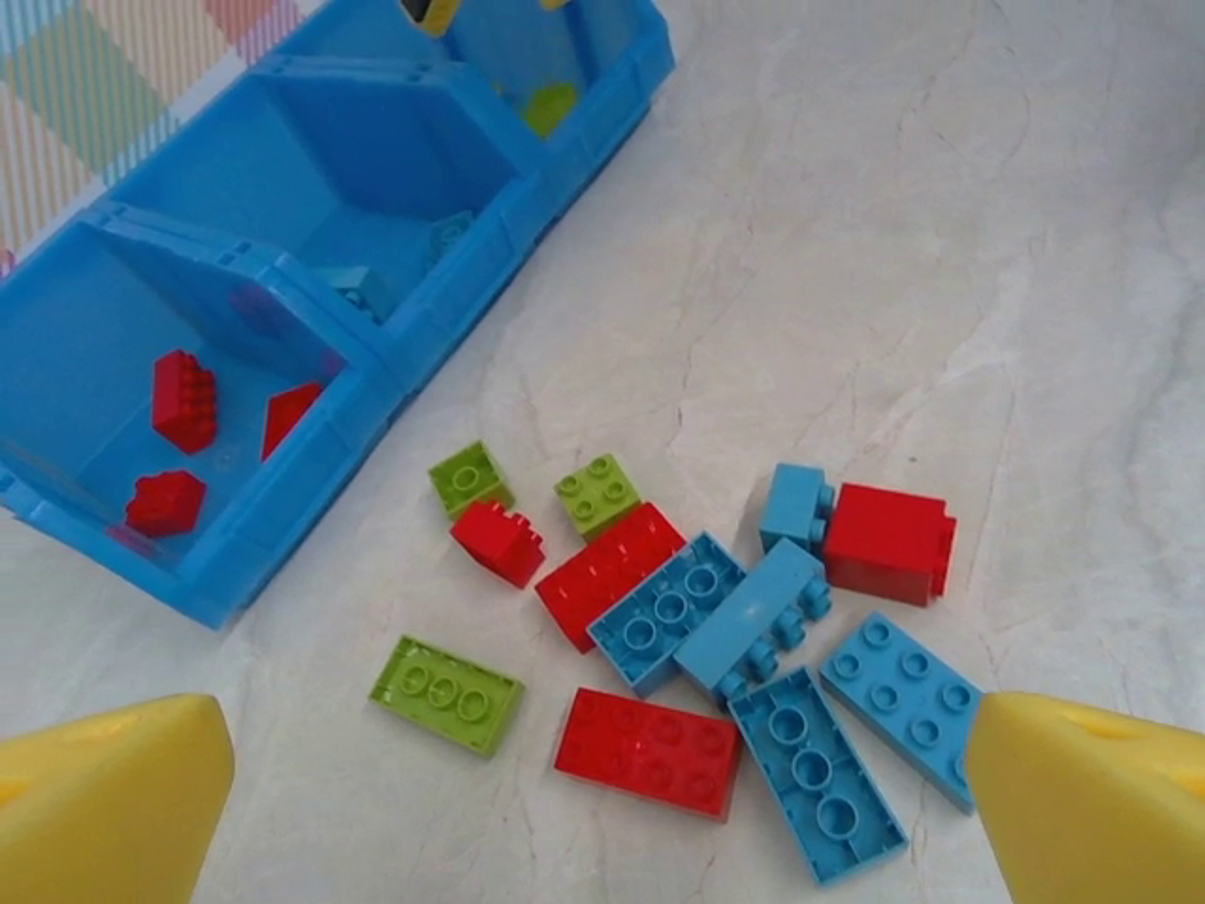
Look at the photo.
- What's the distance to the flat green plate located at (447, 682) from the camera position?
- 31.8 cm
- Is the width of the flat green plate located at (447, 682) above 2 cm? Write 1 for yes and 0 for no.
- 1
